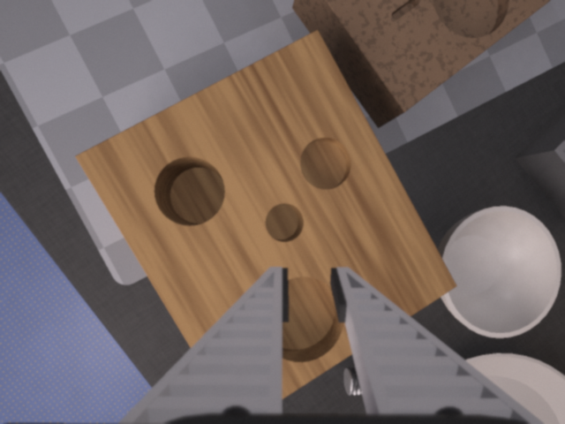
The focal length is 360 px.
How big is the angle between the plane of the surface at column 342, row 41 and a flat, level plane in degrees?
90 deg
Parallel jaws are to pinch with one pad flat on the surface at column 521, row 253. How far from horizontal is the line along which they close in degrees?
34 deg
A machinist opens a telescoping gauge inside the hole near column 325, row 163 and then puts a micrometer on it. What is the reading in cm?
2.7 cm
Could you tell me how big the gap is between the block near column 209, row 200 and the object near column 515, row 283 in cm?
0.5 cm
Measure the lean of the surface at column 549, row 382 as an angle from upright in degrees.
61 deg
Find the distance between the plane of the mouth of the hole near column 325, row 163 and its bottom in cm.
0.8 cm
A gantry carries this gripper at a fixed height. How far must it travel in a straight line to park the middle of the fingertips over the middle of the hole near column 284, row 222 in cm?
1.7 cm
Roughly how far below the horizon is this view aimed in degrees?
83 deg
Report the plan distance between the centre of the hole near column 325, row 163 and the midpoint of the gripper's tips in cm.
5.2 cm
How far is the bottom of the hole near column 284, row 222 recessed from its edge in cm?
1.7 cm
